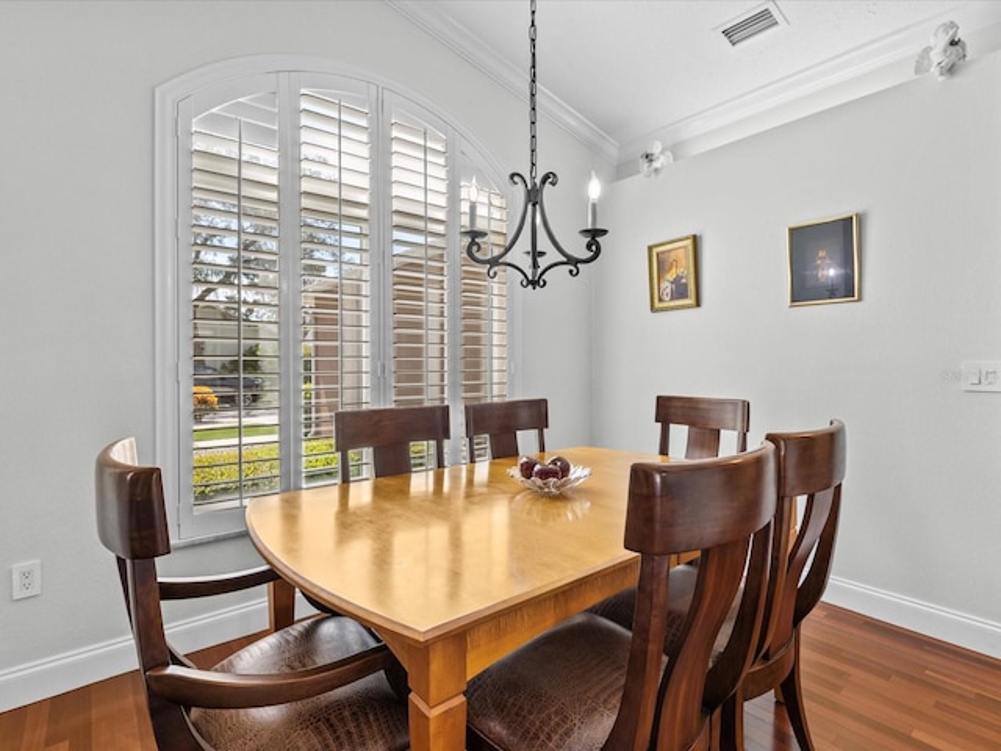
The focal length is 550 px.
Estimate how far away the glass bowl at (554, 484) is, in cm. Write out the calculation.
Edge pixels: (507, 473), (591, 472)
True span ≈ 26.5 cm
Span in the image = √((591 − 507)² + (473 − 472)²) = 84 px
Distance = focal length × true span ÷ span in the image = 550 × 26.5 ÷ 84 = 173.5 cm
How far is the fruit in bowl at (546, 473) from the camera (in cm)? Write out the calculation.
Edge pixels: (532, 472), (565, 474)
True span ≈ 10.5 cm
Span in the image = √((565 − 532)² + (474 − 472)²) = 33 px
Distance = focal length × true span ÷ span in the image = 550 × 10.5 ÷ 33 = 175.0 cm
